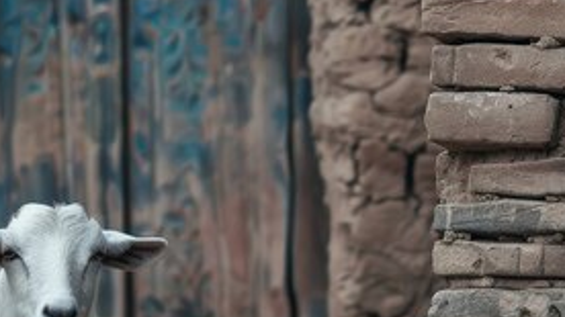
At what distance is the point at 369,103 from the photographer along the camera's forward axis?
22.7ft

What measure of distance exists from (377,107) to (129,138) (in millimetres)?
849

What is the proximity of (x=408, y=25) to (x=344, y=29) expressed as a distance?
195 mm

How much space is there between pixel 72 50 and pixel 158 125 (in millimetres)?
341

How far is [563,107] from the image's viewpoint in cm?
559

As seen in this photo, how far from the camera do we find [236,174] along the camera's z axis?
24.1 ft

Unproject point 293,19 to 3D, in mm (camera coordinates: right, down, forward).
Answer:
(34, -413, 7275)

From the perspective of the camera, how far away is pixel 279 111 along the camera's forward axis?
728 cm

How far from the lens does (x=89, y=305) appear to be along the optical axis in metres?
5.78

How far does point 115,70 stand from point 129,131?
0.62ft

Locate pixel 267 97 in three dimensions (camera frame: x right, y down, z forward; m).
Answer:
(-0.05, -0.18, 7.29)

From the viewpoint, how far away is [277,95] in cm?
728

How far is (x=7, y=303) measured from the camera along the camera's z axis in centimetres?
583

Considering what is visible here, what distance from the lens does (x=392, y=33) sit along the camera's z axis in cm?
691

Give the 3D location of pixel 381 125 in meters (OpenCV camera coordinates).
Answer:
(0.28, -0.09, 6.92)

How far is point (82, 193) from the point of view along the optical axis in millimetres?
7337

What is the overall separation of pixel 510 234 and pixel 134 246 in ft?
3.12

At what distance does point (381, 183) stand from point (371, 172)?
41mm
